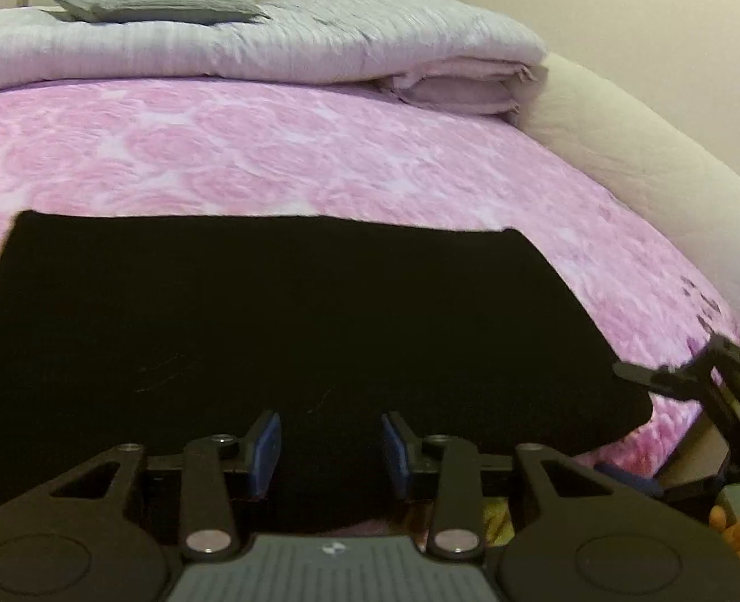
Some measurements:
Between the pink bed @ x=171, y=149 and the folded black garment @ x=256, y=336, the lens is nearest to the folded black garment.
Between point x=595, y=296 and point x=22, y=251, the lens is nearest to point x=22, y=251.
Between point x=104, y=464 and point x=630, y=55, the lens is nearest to point x=104, y=464.
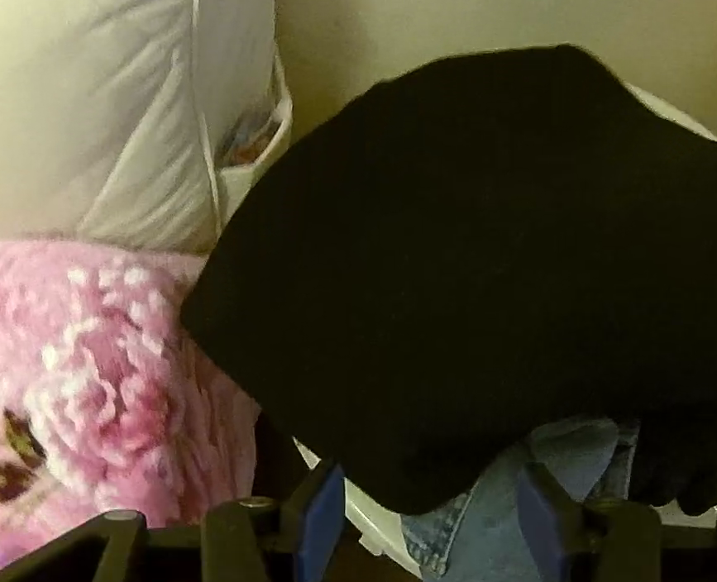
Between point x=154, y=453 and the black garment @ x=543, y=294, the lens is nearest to the black garment @ x=543, y=294.
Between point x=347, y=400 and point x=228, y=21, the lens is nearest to point x=347, y=400.
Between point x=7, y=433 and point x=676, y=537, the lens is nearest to point x=676, y=537.
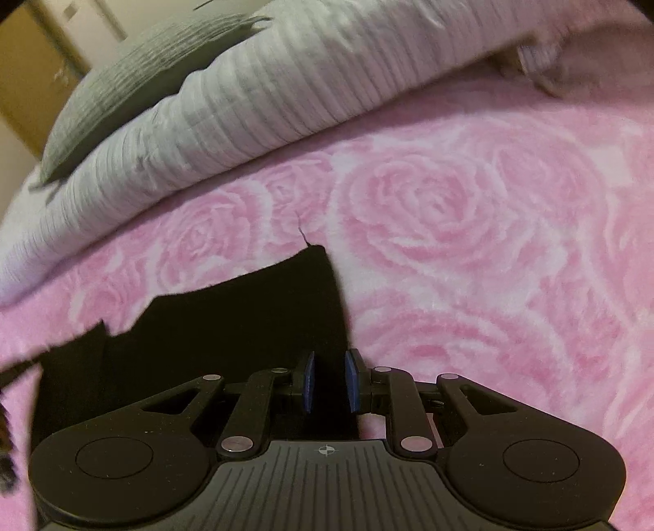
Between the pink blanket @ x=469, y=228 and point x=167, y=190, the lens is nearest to the pink blanket @ x=469, y=228.
